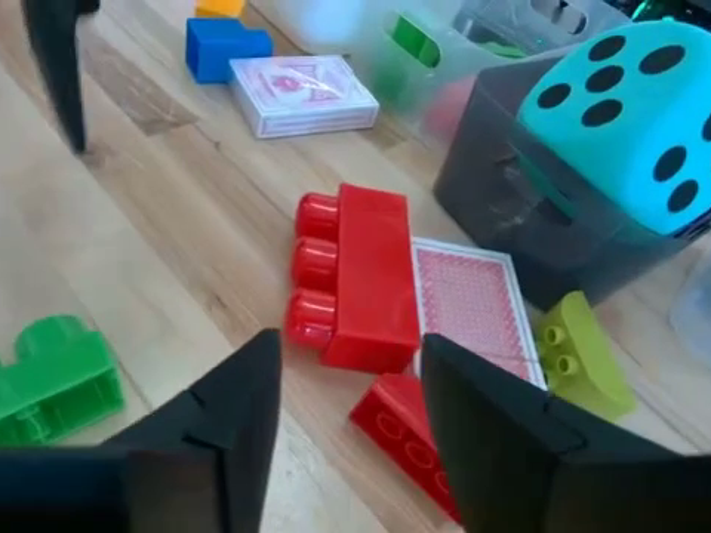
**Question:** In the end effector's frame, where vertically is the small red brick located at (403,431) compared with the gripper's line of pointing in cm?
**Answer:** down by 7.3 cm

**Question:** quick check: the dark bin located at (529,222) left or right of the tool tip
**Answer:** right

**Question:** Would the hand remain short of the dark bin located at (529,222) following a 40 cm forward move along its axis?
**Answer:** no

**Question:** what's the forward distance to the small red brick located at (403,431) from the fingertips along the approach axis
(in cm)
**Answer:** about 6.1 cm

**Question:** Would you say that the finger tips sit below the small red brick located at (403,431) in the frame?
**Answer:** no

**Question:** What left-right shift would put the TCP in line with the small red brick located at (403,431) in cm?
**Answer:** right by 2.8 cm

